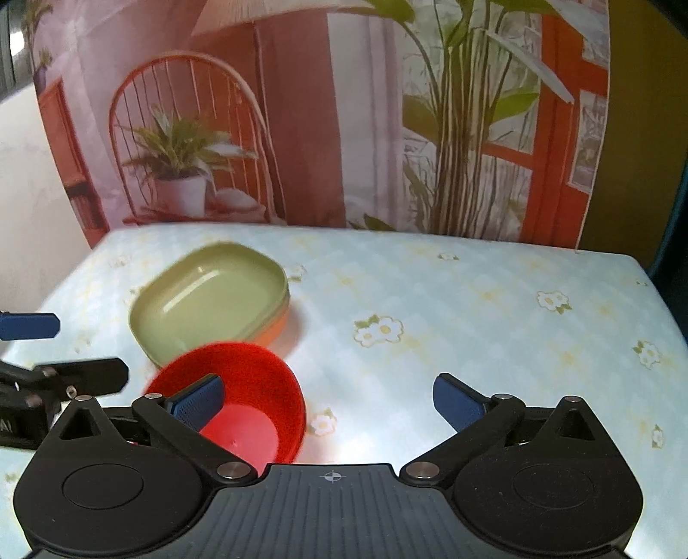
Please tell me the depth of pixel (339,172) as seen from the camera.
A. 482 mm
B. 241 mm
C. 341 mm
A. 482 mm

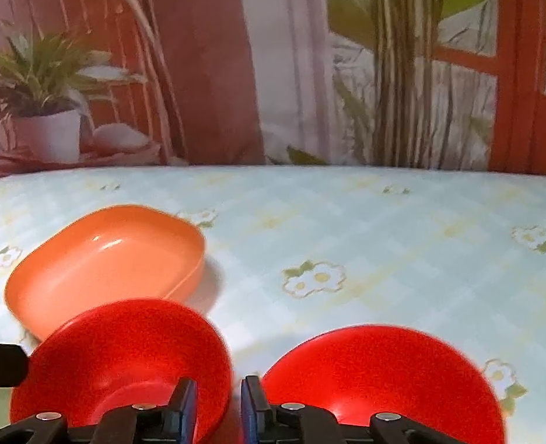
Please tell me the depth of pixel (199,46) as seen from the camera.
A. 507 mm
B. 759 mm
A. 507 mm

